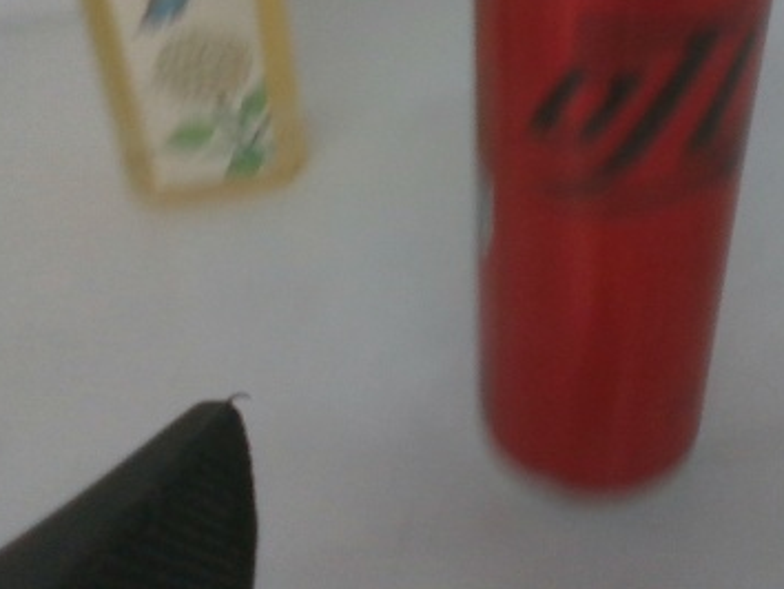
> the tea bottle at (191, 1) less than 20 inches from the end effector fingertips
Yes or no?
Yes.
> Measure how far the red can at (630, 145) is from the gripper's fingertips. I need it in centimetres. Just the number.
7.5
